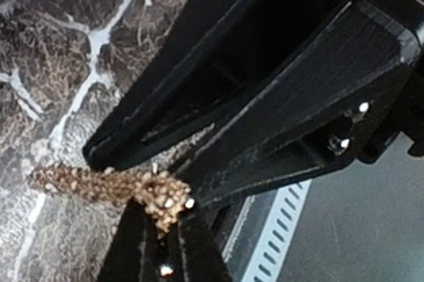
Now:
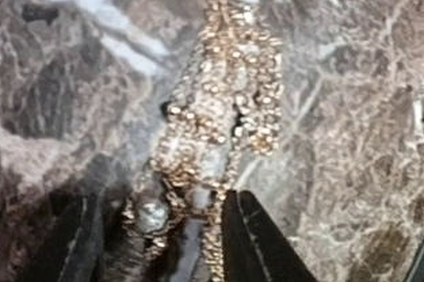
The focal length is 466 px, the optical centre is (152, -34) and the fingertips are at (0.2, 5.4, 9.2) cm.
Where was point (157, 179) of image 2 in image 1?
[31, 162]
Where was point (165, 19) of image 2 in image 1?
[43, 98]
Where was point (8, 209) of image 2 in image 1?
out of view
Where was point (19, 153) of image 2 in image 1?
out of view
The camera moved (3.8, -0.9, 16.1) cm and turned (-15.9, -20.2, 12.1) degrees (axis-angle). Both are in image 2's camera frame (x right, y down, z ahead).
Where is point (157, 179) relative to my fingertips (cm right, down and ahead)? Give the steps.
Same point in image 1: (31, 162)
Lens distortion: too large to triangulate
Depth: about 10.3 cm
Right of the camera: about 0.1 cm
Down from the camera: about 5.1 cm
Offset = (right, down, depth) - fingertips = (0.1, 5.1, 10.3) - (0.2, 5.4, 9.2) = (-0.1, -0.3, 1.1) cm
Between the fingers? maybe
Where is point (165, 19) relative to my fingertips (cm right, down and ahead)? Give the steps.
Same point in image 1: (43, 98)
Lens distortion: too large to triangulate
Depth: about 11.4 cm
Right of the camera = (x - centre x) * depth / focal length = (165 - 152) * 11.4 / 466 = 0.3 cm
Down from the camera = (y - centre y) * depth / focal length = (19 - (-34)) * 11.4 / 466 = 1.3 cm
Offset = (right, down, depth) - fingertips = (0.3, 1.3, 11.4) - (0.2, 5.4, 9.2) = (0.1, -4.1, 2.2) cm
Between the fingers? no
